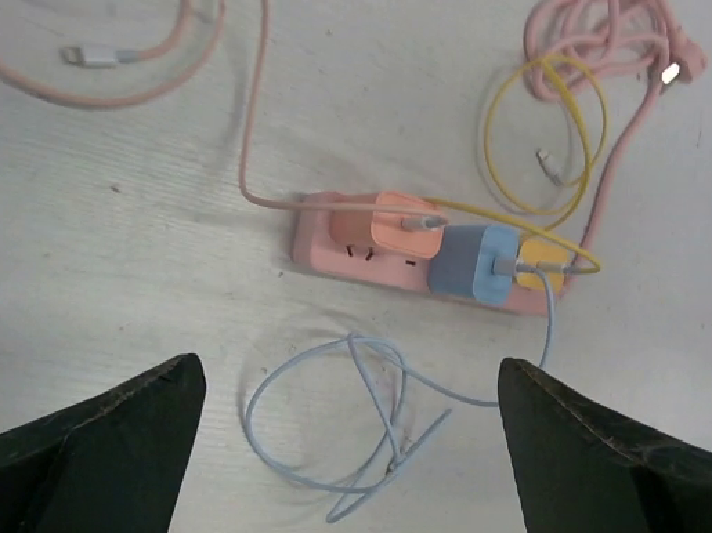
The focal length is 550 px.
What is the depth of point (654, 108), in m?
0.469
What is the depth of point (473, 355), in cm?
39.4
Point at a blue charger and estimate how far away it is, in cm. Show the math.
Location: (459, 272)
Edge pixels: (466, 297), (480, 225)
Span in pixels = √((480 - 466)² + (297 - 225)²) = 73 px
True span ≈ 4.0 cm
Depth = focal length × true span / span in pixels = 550 × 4.0 / 73 = 30.1 cm
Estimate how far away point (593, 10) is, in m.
0.410
